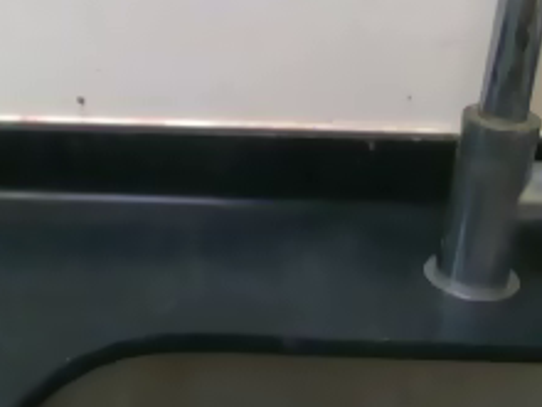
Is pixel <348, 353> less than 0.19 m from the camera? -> nope
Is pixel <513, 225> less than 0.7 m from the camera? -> yep
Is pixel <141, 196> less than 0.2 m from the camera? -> nope
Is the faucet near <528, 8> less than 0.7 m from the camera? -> yep
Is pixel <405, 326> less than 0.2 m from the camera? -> nope
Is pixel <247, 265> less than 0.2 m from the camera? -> nope
